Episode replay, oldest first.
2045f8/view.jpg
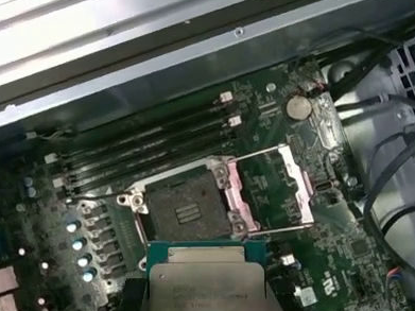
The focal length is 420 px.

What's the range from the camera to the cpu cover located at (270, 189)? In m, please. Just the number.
0.348

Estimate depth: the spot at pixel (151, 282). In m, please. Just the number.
0.155

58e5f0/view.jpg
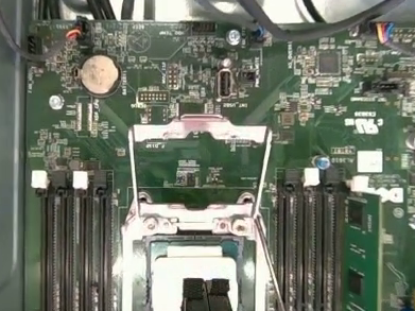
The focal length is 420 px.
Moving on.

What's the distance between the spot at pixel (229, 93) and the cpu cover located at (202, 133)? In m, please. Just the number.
0.027

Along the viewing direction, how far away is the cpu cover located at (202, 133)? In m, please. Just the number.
0.224

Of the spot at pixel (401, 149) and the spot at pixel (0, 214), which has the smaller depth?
spot at pixel (0, 214)

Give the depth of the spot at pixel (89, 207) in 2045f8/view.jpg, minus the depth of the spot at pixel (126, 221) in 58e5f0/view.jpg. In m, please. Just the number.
0.120

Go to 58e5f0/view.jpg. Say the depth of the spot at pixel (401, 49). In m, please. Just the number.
0.229

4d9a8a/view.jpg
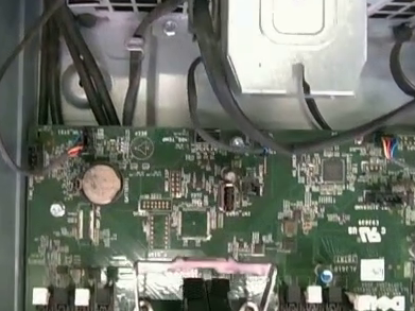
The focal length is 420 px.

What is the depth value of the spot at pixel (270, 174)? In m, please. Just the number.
0.227

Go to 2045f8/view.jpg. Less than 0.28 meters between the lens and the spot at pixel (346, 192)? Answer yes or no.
No

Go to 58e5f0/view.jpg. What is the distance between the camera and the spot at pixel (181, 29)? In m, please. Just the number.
0.222

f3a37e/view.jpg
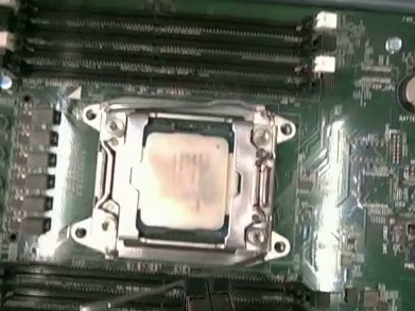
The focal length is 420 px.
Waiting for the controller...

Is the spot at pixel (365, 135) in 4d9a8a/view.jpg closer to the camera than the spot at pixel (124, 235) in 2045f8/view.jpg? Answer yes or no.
Yes

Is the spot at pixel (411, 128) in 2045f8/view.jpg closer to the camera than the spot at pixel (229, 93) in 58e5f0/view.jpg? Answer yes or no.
No

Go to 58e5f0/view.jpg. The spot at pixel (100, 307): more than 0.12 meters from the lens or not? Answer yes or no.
Yes

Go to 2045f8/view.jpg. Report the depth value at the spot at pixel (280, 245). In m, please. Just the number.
0.330

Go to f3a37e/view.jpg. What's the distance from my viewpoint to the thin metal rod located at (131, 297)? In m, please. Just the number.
0.196

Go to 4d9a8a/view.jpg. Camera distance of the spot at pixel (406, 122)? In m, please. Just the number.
0.241

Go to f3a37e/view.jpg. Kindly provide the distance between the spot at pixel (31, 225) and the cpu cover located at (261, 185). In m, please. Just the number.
0.107

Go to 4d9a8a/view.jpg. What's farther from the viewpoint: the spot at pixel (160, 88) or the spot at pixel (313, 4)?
spot at pixel (160, 88)

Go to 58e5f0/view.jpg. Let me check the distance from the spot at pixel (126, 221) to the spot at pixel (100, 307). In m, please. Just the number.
0.048

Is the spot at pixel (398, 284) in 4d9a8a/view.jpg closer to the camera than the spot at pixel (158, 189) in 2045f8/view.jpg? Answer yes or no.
Yes

